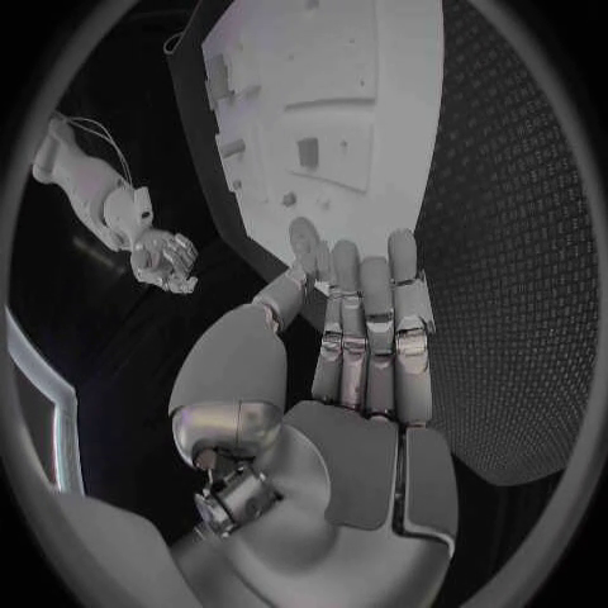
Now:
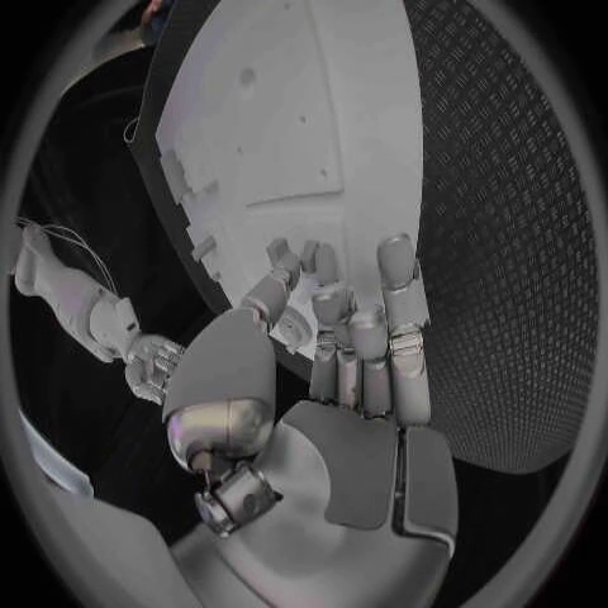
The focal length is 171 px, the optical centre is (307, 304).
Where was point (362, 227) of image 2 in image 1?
[387, 138]
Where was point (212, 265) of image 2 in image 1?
[233, 171]
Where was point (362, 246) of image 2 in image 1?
[385, 155]
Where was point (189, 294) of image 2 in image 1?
[199, 220]
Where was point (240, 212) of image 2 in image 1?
[277, 115]
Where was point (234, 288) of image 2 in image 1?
[253, 198]
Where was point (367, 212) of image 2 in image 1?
[394, 125]
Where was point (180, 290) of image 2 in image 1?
[191, 214]
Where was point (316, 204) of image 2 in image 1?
[350, 112]
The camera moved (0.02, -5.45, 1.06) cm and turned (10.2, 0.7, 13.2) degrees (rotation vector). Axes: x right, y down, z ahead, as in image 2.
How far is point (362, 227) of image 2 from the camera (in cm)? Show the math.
Same point in image 1: (387, 138)
Lens distortion: too large to triangulate
Estimated depth ~ 11.2 cm
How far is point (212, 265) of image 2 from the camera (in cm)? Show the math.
Same point in image 1: (233, 171)
Lens distortion: too large to triangulate
Estimated depth ~ 28.5 cm
